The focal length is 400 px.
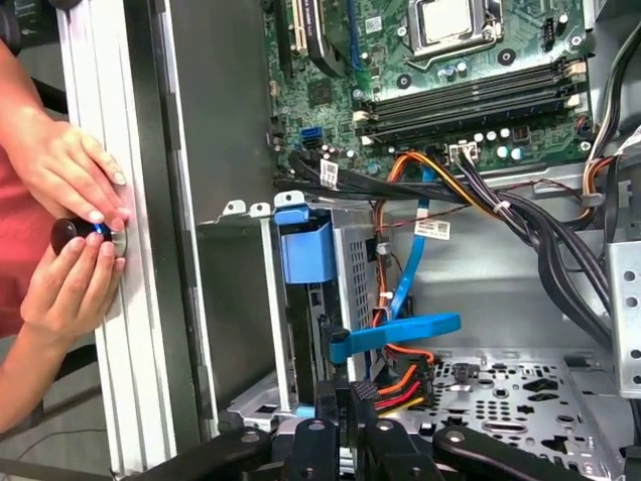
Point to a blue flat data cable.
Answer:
(401,335)

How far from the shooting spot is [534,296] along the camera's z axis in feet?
1.028

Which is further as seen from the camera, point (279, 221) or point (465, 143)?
point (465, 143)

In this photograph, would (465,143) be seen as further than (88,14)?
No

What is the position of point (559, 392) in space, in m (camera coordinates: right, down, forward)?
(0.154, 0.098, 0.254)

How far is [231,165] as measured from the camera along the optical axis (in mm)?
284

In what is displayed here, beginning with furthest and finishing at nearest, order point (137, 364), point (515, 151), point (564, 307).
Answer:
point (137, 364)
point (515, 151)
point (564, 307)

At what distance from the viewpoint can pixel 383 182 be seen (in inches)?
10.59

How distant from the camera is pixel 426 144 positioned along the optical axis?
1.029 ft

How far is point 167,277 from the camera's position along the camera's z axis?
22.2 cm

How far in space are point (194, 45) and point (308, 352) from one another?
19.8cm

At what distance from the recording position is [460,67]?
0.301 metres

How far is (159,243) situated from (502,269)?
0.844 feet

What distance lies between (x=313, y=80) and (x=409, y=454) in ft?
1.057

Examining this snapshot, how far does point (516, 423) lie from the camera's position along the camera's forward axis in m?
0.223

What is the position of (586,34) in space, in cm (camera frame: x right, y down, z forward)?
(18.8, -14.6, 28.3)

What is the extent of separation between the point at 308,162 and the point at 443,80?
0.404 ft

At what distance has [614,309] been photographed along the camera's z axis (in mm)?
155
